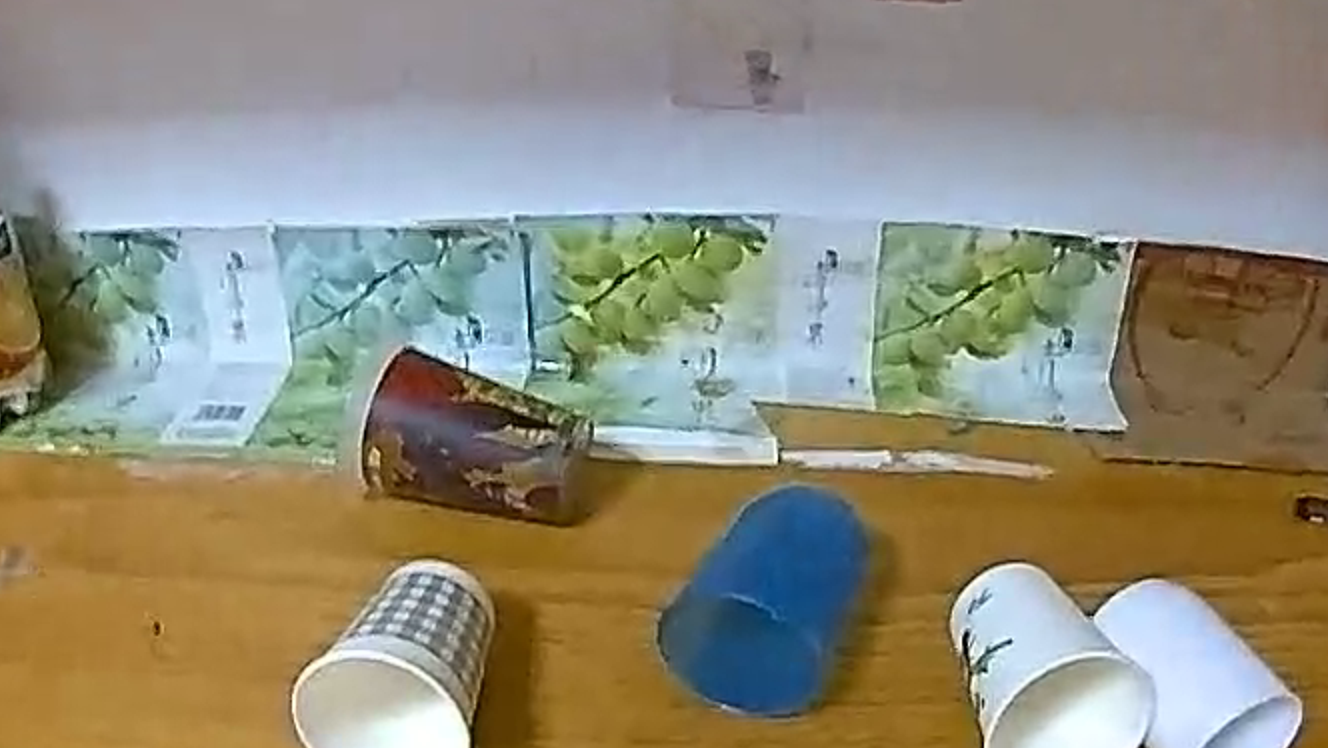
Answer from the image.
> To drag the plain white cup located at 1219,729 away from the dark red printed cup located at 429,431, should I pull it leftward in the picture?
no
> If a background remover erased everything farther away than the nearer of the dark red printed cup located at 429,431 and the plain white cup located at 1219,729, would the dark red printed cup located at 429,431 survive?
no
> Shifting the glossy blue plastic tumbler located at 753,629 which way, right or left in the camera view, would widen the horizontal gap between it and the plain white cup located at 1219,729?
left
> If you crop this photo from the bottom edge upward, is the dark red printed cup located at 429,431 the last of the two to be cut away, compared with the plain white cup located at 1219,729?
yes
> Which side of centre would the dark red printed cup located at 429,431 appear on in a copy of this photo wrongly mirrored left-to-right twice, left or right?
left
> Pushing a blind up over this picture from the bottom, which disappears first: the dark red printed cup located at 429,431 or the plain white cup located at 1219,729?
the plain white cup
